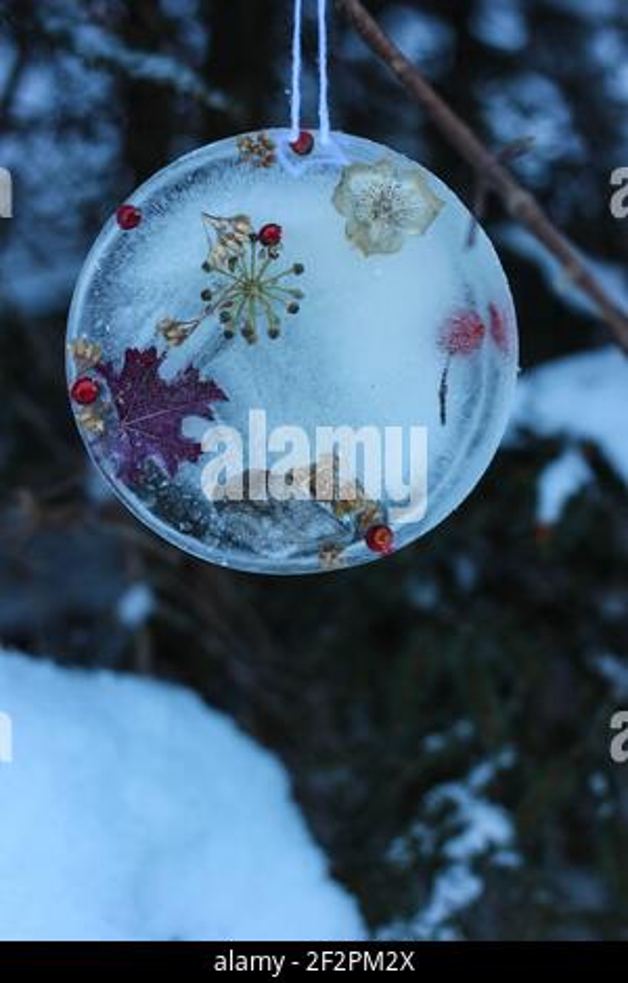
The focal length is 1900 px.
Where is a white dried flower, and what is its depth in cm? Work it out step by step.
Position in the image: (386, 206)
Edge pixels: (333, 199), (440, 210)
Size in the image = sqrt((440 - 333)^2 + (210 - 199)^2) = 108 px
Physical size: about 4.1 cm
Distance from the camera = focal length * physical size / size in the image = 1900 * 4.1 / 108 = 72.1 cm
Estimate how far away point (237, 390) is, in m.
0.727
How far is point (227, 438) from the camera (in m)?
0.730
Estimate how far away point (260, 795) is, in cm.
92.5
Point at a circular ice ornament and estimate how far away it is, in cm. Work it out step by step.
Position in the image: (294, 352)
Edge pixels: (72, 373), (516, 331)
Size in the image = sqrt((516 - 72)^2 + (373 - 331)^2) = 446 px
Physical size: about 17.1 cm
Distance from the camera = focal length * physical size / size in the image = 1900 * 17.1 / 446 = 72.8 cm
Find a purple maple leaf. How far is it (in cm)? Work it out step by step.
Position in the image: (153, 413)
Edge pixels: (135, 479), (155, 348)
Size in the image = sqrt((155 - 135)^2 + (479 - 348)^2) = 133 px
Physical size: about 5.1 cm
Distance from the camera = focal length * physical size / size in the image = 1900 * 5.1 / 133 = 72.9 cm
